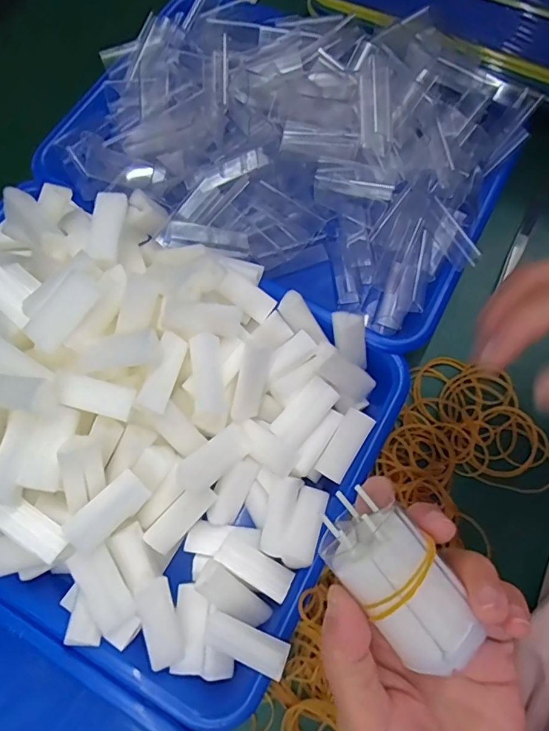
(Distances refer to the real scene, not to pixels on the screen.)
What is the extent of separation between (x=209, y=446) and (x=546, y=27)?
14.47 inches

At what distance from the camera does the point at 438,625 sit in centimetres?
18.8

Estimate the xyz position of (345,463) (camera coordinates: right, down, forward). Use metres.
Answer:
(0.044, 0.060, 0.299)

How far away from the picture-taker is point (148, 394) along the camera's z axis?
26.2 cm

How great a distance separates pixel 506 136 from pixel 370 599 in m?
0.330

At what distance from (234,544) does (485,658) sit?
0.442 feet

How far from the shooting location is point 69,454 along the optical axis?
0.255 metres

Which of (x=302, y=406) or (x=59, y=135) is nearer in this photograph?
(x=302, y=406)

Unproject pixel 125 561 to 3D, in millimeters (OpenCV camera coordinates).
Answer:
(-83, 109, 272)

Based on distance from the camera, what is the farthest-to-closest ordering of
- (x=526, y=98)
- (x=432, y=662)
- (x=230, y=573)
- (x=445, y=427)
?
(x=526, y=98)
(x=445, y=427)
(x=230, y=573)
(x=432, y=662)

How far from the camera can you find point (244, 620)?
0.277 meters

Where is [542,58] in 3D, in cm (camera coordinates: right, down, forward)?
(19.7, -22.6, 35.4)

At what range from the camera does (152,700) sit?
26.2cm

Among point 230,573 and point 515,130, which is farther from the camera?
point 515,130

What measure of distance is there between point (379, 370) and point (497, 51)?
0.860 feet

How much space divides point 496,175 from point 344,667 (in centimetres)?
33.8

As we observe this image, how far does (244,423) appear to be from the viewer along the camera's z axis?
291mm

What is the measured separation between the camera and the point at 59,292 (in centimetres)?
26.1

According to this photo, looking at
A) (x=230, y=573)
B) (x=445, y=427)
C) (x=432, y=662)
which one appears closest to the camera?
(x=432, y=662)

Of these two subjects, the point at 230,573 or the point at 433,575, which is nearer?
the point at 433,575

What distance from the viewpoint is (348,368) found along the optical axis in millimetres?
296

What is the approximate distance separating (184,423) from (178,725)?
0.158 metres

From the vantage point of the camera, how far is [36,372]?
270 mm
